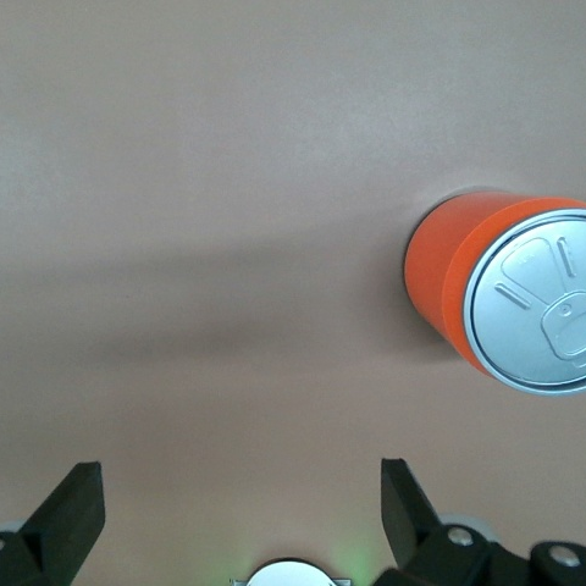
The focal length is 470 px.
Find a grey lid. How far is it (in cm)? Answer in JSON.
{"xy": [562, 304], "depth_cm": 39.4}
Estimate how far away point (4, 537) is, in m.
0.110
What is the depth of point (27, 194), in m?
0.609
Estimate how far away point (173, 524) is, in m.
0.723
